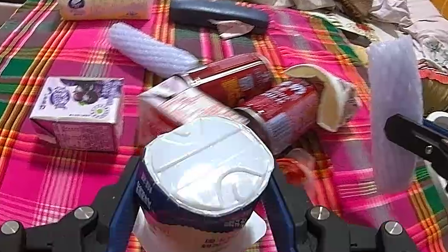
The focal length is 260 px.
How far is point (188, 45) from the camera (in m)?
0.332
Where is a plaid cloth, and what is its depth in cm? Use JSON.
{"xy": [4, 142], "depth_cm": 18.6}
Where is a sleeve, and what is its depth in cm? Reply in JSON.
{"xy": [393, 85], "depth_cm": 13.8}
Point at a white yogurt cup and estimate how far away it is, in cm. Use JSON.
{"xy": [206, 174], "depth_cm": 8.8}
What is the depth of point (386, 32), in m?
0.836
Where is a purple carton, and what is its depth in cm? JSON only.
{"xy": [78, 111], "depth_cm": 18.3}
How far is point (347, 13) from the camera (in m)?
0.846
